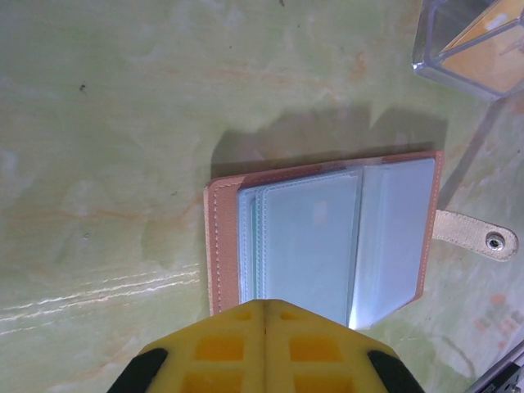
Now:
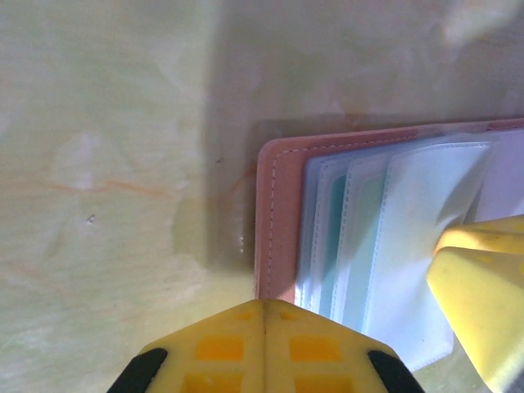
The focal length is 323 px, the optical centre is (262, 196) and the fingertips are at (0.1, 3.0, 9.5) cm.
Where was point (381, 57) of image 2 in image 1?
[287, 119]
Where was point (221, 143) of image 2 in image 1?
[174, 182]
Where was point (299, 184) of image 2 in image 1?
[235, 208]
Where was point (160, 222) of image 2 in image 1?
[133, 237]
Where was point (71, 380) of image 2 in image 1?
[69, 353]
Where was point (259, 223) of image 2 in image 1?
[207, 237]
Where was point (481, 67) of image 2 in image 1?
[369, 118]
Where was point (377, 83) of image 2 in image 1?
[287, 136]
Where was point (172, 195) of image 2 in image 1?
[141, 218]
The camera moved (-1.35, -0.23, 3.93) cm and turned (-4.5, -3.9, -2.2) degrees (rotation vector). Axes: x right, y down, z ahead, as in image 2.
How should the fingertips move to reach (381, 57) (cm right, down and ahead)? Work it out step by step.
In image 1: (287, 119)
Lens distortion: small
With the camera's turn undone = (287, 119) rotated by (4.5, 3.9, 2.2) degrees = (314, 92)
Parallax in x = 314 - 381 = -67 px
Pixels from centre = 314 - 262 = 52 px
Depth = (focal length * move right - pixels from centre * move ahead) / parallax = (323 * (-1.35) - 52 * 3.93) / (-67) = (-436.05 - 204.36) / (-67) = -640.41 / (-67) = 9.6 cm
Right of the camera = (x - centre x) * depth / focal length = (381 - 262) * 9.6 / 323 = 3.5 cm
Down from the camera = (y - centre y) * depth / focal length = (57 - 196) * 9.6 / 323 = -4.1 cm
From the fingertips = (right, down, depth) - fingertips = (3.5, -4.1, 9.6) - (0.1, 3.0, 9.5) = (3.4, -7.1, 0.1) cm
Between the fingers? no
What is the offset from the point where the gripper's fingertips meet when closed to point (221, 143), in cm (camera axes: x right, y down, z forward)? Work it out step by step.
In image 1: (174, 182)
Lens distortion: small
With the camera's turn undone = (174, 182) rotated by (4.5, 3.9, 2.2) degrees = (198, 154)
Parallax in x = 198 - 221 = -23 px
Pixels from centre = 198 - 262 = -64 px
Depth = (focal length * move right - pixels from centre * move ahead) / parallax = (323 * (-1.35) - (-64) * 3.93) / (-23) = (-436.05 - (-251.52)) / (-23) = -184.53 / (-23) = 8.0 cm
Right of the camera = (x - centre x) * depth / focal length = (221 - 262) * 8.0 / 323 = -1.0 cm
Down from the camera = (y - centre y) * depth / focal length = (143 - 196) * 8.0 / 323 = -1.3 cm
From the fingertips = (right, down, depth) - fingertips = (-1.0, -1.3, 8.0) - (0.1, 3.0, 9.5) = (-1.1, -4.3, -1.5) cm
Between the fingers? no
